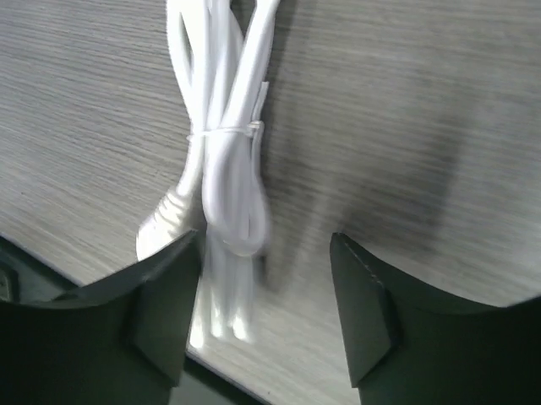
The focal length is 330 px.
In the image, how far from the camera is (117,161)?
21.1cm

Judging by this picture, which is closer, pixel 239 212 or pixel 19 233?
pixel 239 212

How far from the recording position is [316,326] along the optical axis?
172 mm

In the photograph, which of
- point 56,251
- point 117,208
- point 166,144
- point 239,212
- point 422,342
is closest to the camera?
point 422,342

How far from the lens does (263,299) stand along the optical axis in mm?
184

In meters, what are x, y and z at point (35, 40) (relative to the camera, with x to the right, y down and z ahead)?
(-0.158, -0.108, 0.219)

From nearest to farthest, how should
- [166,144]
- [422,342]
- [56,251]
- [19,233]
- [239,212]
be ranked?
[422,342] → [239,212] → [166,144] → [56,251] → [19,233]

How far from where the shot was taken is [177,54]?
15.1cm

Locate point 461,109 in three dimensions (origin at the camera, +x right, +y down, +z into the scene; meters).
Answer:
(0.069, -0.034, 0.119)

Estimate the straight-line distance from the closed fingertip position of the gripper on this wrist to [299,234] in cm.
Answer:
2.2

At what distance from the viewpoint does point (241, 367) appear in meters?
0.206

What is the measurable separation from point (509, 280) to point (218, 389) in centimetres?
18.6

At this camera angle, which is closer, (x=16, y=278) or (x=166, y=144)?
(x=166, y=144)

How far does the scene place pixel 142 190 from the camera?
0.679 ft

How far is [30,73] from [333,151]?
22.6cm

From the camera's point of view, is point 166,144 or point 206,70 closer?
point 206,70

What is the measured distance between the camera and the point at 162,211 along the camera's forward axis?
0.541ft

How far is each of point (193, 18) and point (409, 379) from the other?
0.141m

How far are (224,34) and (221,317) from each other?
0.122 metres

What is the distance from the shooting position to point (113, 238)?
233 millimetres

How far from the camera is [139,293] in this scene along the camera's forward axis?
8.1 centimetres

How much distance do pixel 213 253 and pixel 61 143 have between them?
0.166 m

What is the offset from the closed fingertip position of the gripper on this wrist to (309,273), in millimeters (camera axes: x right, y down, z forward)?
(22, 18, 17)

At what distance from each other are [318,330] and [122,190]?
5.87 inches

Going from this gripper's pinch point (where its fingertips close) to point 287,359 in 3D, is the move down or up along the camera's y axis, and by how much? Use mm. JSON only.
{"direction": "down", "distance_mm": 72}

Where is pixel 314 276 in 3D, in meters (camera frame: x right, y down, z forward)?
(0.021, 0.037, 0.165)

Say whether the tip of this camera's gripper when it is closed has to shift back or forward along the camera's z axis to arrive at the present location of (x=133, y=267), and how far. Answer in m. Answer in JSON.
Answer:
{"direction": "back", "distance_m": 0.050}
